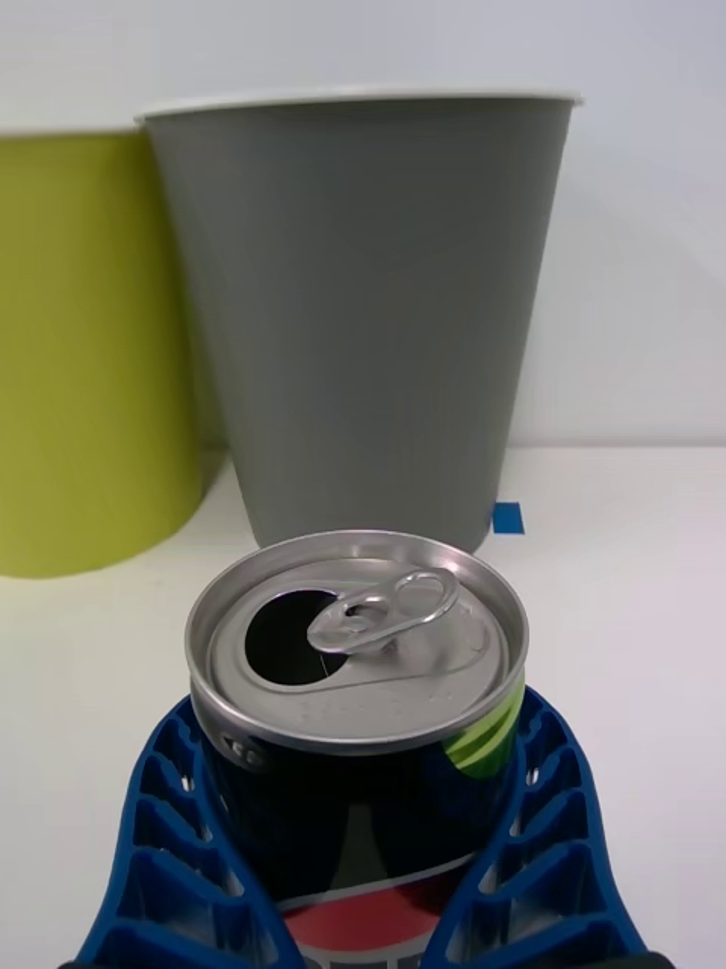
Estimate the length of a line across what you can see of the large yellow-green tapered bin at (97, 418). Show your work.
Actual size ≈ 22.9 cm
Edge pixels: (99, 135), (99, 567)
Apparent size = 567 - 135 = 432 px
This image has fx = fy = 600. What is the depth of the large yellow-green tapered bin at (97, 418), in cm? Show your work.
Depth = focal length × actual size / apparent size = 600 × 22.9 / 432 = 31.8 cm
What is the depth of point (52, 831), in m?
0.215
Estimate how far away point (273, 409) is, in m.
0.283
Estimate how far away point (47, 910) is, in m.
0.192
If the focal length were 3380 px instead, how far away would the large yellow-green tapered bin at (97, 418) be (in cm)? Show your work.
Depth = focal length × actual size / apparent size = 3380 × 22.9 / 432 = 179.2 cm
